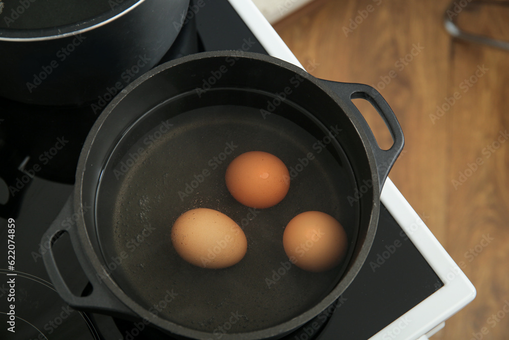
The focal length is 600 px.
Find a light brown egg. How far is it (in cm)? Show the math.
Position in the image: (208, 239)
Edges: (172, 227), (246, 251)
Apparent size = sqrt((246 - 172)**2 + (251 - 227)**2) = 78 px
Physical size ~ 6.1 cm
Distance = focal length * physical size / apparent size = 600 * 6.1 / 78 = 46.9 cm
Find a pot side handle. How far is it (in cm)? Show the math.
Position in the image: (58, 281)
Edges: (51, 223), (104, 313)
Apparent size = sqrt((104 - 51)**2 + (313 - 223)**2) = 104 px
Physical size ~ 6.9 cm
Distance = focal length * physical size / apparent size = 600 * 6.9 / 104 = 39.8 cm
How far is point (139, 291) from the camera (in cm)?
45.8
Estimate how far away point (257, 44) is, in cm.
54.0
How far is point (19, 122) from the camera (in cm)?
50.8
